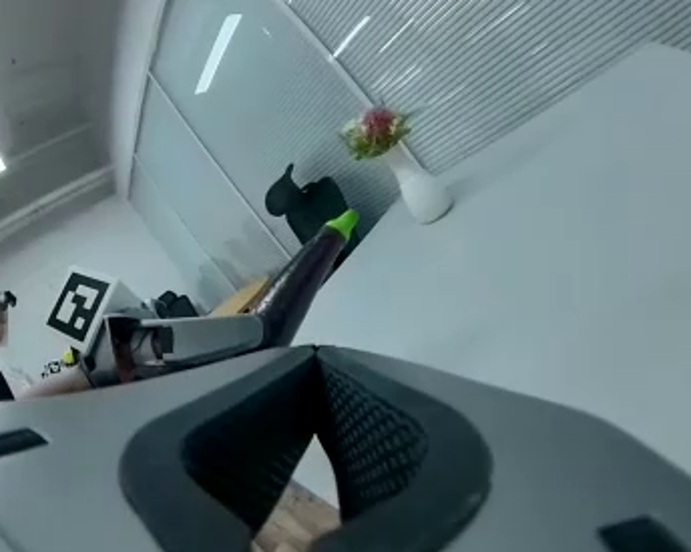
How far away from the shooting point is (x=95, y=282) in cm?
21.1

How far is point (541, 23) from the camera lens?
595mm

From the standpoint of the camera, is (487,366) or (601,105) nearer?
(487,366)

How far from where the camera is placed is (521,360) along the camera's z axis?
0.277 metres

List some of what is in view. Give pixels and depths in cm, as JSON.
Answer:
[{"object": "eggplant", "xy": [310, 259], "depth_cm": 25.3}]

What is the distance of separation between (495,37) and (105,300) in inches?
42.91

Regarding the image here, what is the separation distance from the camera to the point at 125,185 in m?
2.970

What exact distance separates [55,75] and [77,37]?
0.496 meters

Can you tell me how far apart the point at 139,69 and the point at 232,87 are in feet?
3.418

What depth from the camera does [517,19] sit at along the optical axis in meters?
0.619

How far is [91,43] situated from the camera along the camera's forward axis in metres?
1.682

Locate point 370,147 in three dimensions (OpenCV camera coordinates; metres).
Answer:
(0.062, -0.296, 0.661)

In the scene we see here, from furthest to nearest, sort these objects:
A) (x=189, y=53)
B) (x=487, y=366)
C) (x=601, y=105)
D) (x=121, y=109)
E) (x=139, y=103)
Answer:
(x=121, y=109)
(x=139, y=103)
(x=189, y=53)
(x=601, y=105)
(x=487, y=366)

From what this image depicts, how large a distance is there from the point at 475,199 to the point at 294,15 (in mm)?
1021

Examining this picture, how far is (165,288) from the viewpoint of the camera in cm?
348.4

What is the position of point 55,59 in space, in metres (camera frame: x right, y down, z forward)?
(-2.830, -1.916, 1.673)

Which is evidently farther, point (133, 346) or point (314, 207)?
point (314, 207)

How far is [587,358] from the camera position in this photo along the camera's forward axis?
0.224m
